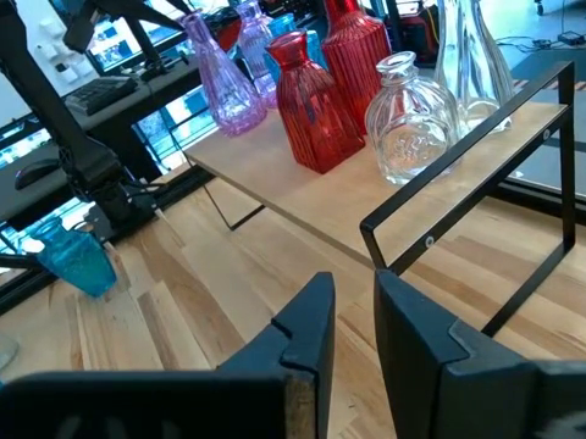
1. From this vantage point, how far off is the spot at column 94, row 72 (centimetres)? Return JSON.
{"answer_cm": 288.1}
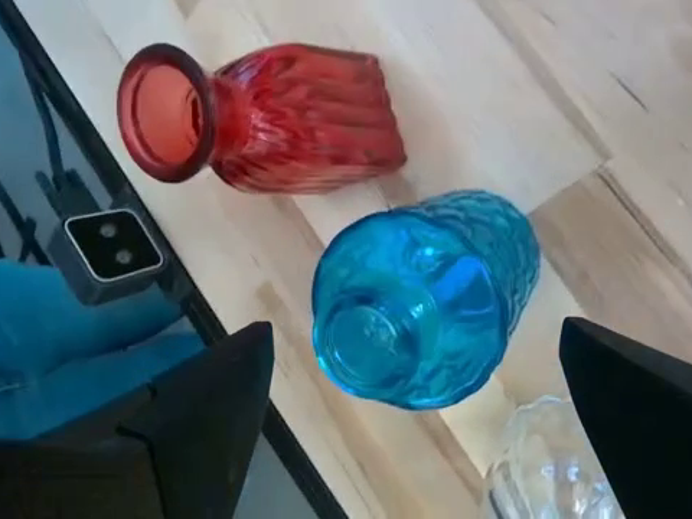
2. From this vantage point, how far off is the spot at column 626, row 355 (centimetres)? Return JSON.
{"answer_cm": 8.0}
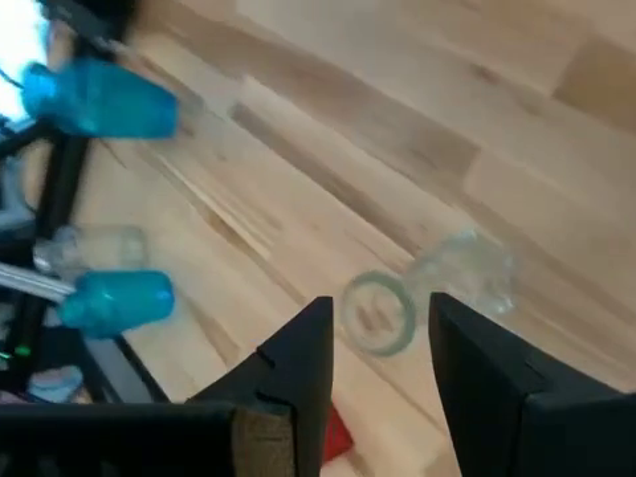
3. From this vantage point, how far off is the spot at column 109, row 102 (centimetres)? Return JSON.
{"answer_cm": 40.3}
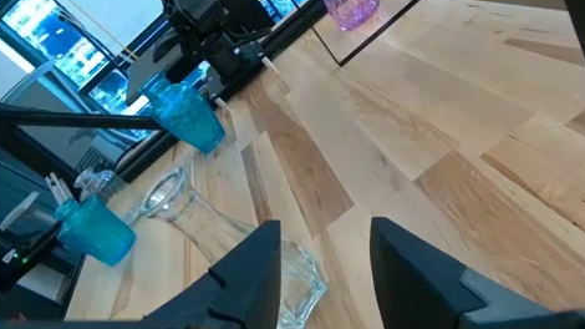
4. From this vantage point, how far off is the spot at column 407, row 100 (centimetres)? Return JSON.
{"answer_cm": 37.2}
